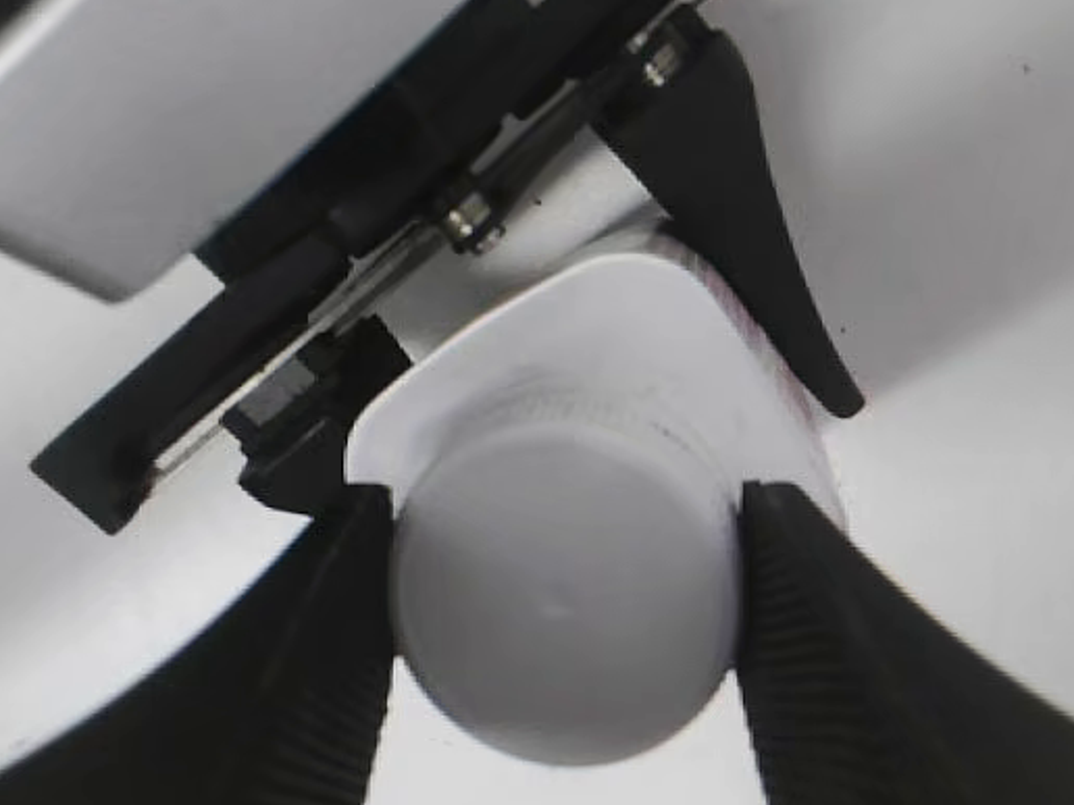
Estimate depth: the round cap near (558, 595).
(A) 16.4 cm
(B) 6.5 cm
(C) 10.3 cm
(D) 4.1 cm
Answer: C
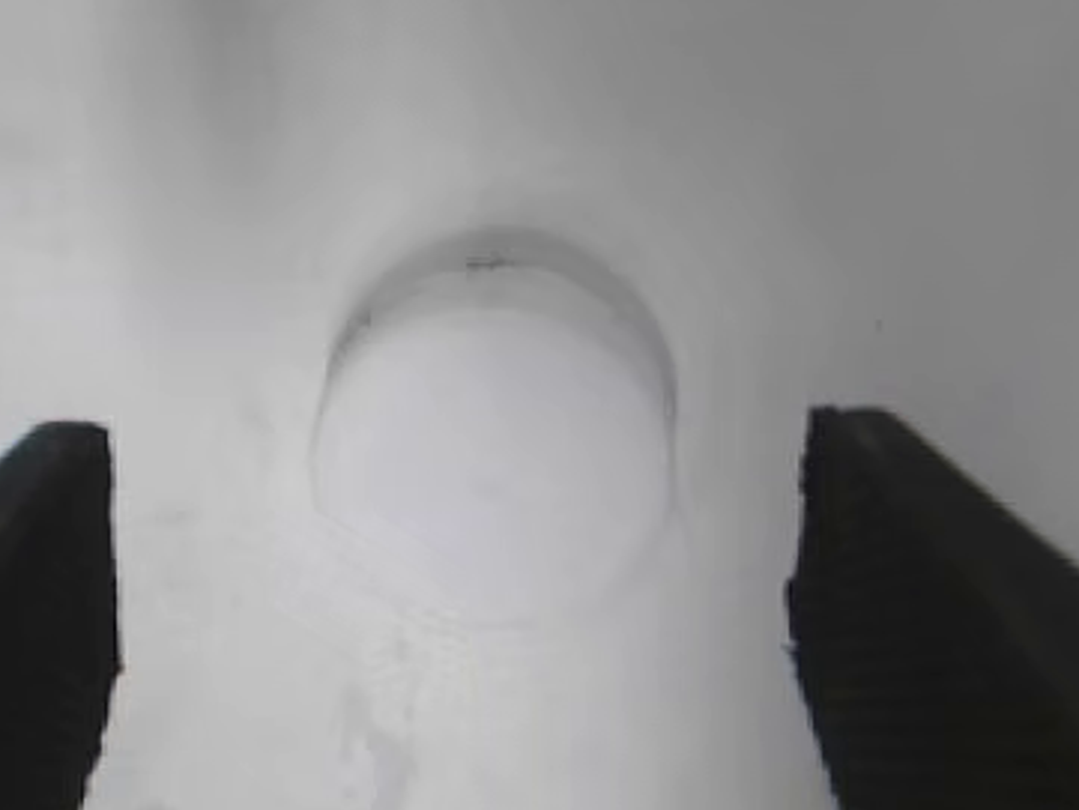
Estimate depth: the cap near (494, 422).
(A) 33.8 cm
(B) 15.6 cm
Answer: B
